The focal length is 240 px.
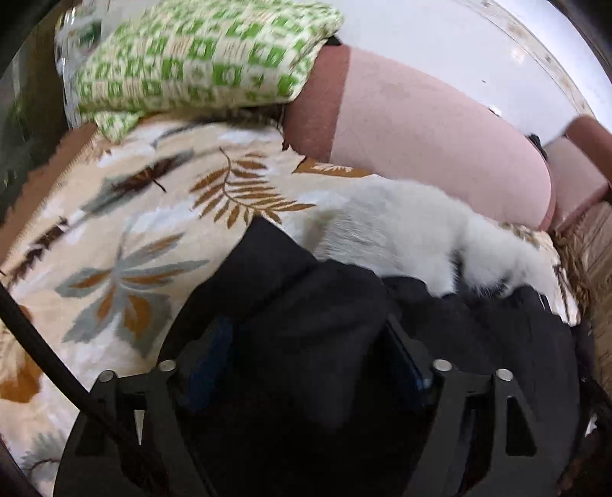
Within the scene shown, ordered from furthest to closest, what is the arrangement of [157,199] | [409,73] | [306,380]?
[409,73] → [157,199] → [306,380]

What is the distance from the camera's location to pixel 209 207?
0.816 feet

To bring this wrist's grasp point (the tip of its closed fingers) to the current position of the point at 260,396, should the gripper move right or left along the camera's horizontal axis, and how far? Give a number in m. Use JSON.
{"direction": "left", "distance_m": 0.018}

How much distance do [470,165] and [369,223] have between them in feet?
1.175

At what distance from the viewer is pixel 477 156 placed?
1.122ft

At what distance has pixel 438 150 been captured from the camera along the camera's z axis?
1.134ft

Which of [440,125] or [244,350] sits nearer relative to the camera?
[244,350]

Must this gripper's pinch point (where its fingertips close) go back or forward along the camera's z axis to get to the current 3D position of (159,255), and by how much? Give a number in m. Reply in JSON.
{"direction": "forward", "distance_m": 0.069}

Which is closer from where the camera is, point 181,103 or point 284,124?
point 181,103

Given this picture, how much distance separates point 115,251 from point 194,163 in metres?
0.159

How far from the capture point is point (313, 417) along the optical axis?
77mm

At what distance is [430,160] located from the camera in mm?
360

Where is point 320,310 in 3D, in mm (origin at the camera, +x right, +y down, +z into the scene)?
(7, 25, 106)

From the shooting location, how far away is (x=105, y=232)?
197 mm

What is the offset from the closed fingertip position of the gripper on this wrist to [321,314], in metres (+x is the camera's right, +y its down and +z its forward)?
(0.008, -0.008, -0.026)

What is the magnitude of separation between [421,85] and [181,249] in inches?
18.94

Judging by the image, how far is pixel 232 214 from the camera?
252 millimetres

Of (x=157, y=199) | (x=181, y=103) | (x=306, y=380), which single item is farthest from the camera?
(x=181, y=103)

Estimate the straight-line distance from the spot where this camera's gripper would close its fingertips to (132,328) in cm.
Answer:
14.4

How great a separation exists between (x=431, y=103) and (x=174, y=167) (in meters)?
0.442

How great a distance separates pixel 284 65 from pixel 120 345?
340 millimetres

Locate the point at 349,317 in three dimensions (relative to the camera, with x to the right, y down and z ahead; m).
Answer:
(0.021, 0.028, 0.104)

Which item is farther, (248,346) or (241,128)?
(241,128)

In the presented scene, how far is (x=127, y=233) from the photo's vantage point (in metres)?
0.202

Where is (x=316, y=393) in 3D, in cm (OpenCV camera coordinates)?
(0.5, 5.5, 8.2)

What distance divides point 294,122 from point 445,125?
278 millimetres

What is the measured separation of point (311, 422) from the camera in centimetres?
7.6
